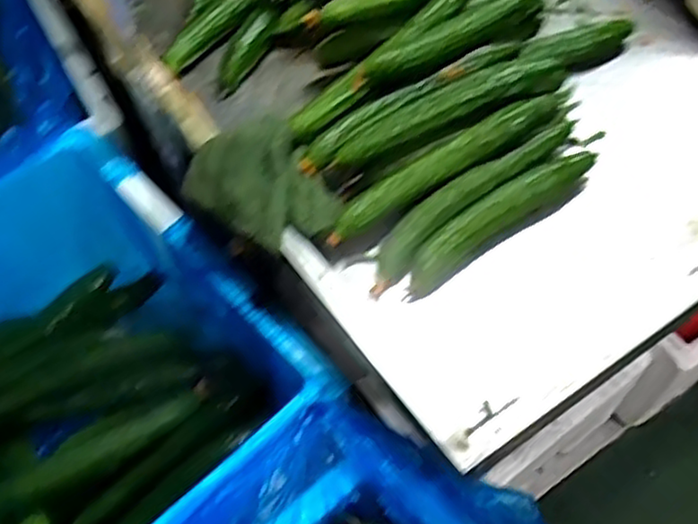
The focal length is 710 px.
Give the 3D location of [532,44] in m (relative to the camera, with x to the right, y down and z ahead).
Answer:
(0.195, -0.232, 0.759)

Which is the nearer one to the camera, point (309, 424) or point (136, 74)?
point (309, 424)

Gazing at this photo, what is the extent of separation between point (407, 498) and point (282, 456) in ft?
0.348

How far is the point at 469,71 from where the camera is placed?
0.682 metres

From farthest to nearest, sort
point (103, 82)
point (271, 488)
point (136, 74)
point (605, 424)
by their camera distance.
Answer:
point (605, 424), point (103, 82), point (136, 74), point (271, 488)

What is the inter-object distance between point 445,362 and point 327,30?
34.9 centimetres

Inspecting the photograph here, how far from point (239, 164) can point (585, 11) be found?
0.455m

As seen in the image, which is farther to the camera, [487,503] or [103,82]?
[103,82]

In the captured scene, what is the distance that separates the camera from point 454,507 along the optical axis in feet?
1.856

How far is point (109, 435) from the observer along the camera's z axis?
29.25 inches

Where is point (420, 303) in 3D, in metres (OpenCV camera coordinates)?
(0.061, 0.036, 0.614)

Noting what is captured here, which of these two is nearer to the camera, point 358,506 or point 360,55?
point 358,506

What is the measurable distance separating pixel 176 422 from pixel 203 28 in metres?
0.424

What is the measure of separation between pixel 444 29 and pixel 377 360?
0.323m

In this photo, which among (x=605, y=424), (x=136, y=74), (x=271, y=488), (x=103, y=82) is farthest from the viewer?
(x=605, y=424)

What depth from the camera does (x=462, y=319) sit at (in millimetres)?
616

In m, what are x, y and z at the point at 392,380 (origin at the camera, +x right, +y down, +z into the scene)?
(0.034, 0.092, 0.555)

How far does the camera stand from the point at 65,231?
875 millimetres

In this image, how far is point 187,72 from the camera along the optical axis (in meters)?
0.774

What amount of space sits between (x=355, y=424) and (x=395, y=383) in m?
0.059

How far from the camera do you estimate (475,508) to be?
57.2 centimetres

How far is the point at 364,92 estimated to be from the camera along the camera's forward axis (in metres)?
0.669

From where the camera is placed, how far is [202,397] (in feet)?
2.594
